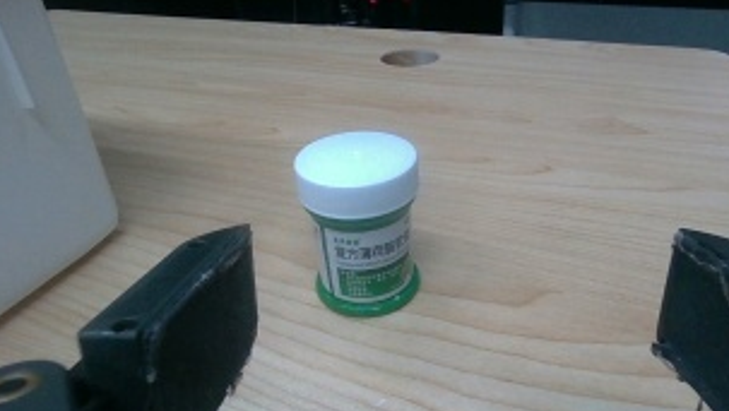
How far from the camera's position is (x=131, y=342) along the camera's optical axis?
6.4 centimetres

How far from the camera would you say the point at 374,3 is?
209.8 cm

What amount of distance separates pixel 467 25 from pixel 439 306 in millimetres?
2064

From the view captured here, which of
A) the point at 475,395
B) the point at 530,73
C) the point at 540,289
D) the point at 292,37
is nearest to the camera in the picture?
the point at 475,395

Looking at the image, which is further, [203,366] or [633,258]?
[633,258]

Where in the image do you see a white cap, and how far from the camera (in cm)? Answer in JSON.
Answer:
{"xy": [357, 176], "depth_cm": 16.4}

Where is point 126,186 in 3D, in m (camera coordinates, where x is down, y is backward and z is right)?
(-0.010, -0.288, -0.125)

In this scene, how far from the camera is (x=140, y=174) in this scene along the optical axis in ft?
0.983

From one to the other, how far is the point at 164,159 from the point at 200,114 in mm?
68

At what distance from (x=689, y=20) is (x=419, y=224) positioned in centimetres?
156.4

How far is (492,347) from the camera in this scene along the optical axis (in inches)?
6.68

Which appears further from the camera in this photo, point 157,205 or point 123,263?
point 157,205

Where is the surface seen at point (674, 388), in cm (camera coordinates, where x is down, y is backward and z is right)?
(5.6, -14.9, 9.4)

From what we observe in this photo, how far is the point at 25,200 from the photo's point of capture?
20.3 cm

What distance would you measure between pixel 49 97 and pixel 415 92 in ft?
0.772

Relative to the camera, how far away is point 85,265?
0.750ft

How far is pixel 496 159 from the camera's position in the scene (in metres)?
0.283

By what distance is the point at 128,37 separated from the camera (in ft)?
1.867
